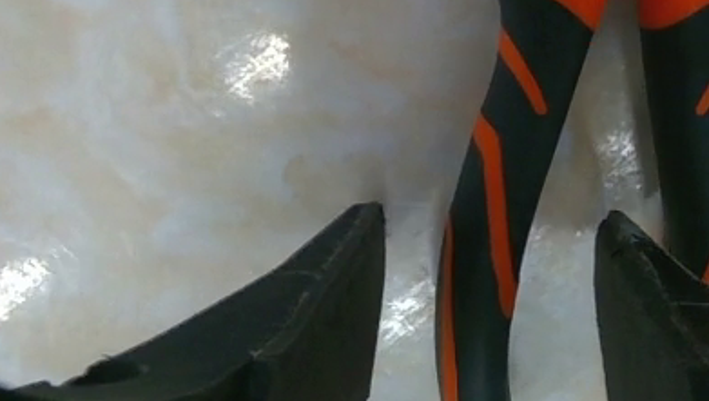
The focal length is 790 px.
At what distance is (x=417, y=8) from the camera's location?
0.134m

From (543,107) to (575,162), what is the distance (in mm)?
27

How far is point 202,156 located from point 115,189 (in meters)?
0.018

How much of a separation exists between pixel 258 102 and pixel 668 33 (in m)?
0.073

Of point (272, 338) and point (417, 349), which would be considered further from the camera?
point (417, 349)

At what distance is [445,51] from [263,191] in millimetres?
44

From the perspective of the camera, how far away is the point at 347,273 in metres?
0.112

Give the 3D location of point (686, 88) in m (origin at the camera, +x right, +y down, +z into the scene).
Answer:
(0.053, -0.018, 0.118)

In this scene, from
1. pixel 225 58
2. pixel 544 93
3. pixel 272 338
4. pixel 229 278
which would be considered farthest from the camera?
pixel 229 278

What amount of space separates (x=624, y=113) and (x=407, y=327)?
62 millimetres

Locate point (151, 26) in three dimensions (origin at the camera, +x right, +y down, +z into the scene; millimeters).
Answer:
(-35, -30, 140)

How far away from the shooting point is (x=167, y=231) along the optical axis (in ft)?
0.521

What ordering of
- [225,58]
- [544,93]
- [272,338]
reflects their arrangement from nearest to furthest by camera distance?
[272,338] → [544,93] → [225,58]

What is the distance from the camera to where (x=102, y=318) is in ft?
0.556

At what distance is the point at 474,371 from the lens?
5.58 inches

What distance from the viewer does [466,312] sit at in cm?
13.7

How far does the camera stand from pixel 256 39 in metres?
0.140

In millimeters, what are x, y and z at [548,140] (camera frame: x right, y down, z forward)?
(32, -10, 125)

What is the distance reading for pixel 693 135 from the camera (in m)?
0.121

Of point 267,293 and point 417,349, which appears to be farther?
point 417,349

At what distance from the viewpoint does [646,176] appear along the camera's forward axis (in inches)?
5.68

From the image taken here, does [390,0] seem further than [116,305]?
No
